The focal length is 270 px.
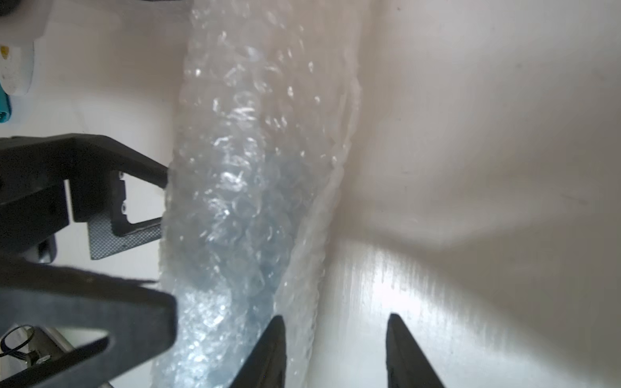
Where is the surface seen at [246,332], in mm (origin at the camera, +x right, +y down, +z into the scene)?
(-22, 46, 100)

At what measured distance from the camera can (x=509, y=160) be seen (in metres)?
0.094

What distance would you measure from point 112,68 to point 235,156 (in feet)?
0.712

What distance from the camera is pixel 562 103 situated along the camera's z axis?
83mm

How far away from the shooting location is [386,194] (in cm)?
12.1

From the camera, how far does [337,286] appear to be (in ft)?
0.463

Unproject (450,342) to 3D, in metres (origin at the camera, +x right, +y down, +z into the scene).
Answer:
(0.061, 0.060, 0.115)

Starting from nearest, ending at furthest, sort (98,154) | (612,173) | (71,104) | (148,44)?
(612,173)
(98,154)
(148,44)
(71,104)

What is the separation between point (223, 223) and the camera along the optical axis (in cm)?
9.3

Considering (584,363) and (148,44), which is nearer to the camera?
(584,363)

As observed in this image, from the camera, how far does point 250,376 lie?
0.233 feet

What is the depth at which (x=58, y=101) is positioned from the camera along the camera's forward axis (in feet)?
0.959

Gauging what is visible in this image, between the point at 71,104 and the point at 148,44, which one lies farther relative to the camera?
the point at 71,104

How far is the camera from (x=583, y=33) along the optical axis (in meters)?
0.078

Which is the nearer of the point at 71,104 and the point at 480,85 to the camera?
the point at 480,85

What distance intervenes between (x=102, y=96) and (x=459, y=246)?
29.7 centimetres

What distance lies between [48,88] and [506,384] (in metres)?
0.447

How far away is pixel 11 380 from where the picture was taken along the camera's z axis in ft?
0.315

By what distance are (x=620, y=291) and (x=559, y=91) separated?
66 mm

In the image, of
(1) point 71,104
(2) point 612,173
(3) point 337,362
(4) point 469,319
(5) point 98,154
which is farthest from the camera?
(1) point 71,104

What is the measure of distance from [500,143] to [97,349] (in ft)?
0.516

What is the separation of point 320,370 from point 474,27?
17.1 cm

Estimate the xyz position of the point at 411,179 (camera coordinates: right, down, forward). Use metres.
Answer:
(0.045, -0.006, 0.114)
